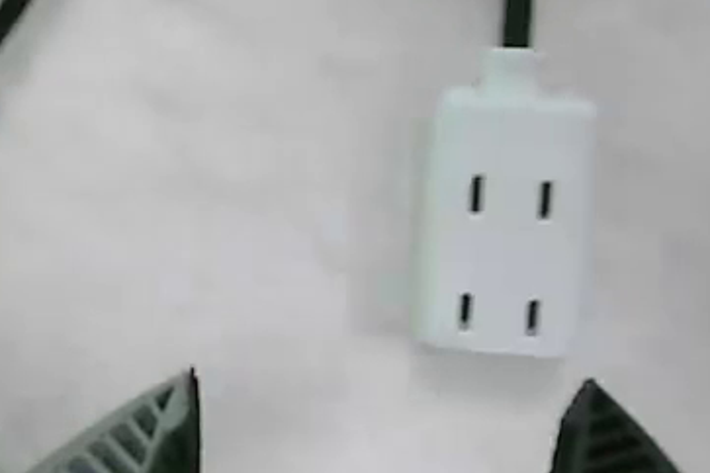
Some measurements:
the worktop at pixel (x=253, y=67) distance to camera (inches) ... 7.2
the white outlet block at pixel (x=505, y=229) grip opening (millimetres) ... 33
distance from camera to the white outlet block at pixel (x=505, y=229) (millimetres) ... 178
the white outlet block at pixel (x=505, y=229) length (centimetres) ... 6.1
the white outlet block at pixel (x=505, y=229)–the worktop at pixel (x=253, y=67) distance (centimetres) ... 6.1
